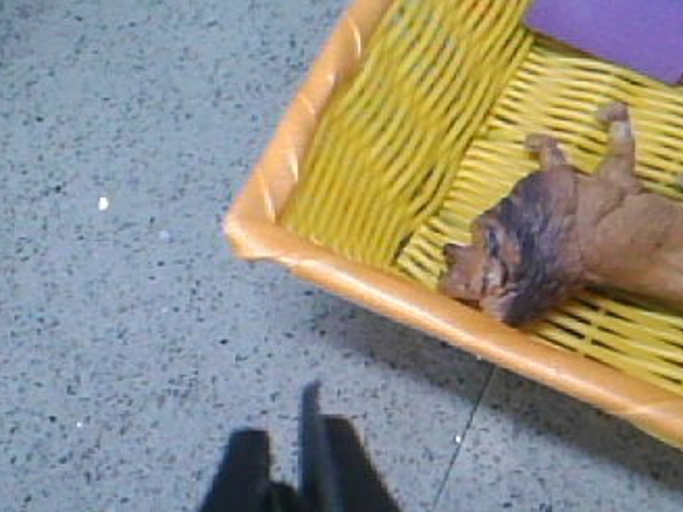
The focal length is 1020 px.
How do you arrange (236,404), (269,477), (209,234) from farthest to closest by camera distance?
(209,234) > (236,404) > (269,477)

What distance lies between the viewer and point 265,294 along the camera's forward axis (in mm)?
340

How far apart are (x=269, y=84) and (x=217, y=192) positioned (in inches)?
2.06

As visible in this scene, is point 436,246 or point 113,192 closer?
point 436,246

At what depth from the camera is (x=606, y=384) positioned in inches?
9.77

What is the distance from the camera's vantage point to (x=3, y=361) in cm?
32.8

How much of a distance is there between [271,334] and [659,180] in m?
0.140

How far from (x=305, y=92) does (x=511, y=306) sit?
86 mm

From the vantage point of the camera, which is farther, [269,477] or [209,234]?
[209,234]

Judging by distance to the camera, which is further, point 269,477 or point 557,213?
point 557,213

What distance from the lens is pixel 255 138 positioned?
37.3 centimetres

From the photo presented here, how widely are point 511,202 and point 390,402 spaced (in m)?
0.072

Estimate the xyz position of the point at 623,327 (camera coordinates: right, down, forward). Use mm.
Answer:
(86, 22, 323)

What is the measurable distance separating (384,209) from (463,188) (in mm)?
37

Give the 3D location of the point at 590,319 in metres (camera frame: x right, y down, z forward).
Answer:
(0.077, 0.019, 0.324)

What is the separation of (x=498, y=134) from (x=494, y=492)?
12.5 centimetres

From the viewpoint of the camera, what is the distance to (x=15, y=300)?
0.340 metres

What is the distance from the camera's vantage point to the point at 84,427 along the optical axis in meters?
0.317

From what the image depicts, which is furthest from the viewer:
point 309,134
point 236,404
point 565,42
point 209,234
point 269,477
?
point 565,42

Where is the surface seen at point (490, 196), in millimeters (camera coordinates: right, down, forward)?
(49, -20, 344)

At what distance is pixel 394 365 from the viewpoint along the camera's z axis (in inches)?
12.86

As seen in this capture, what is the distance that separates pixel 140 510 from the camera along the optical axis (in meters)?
0.303

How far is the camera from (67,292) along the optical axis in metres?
0.341
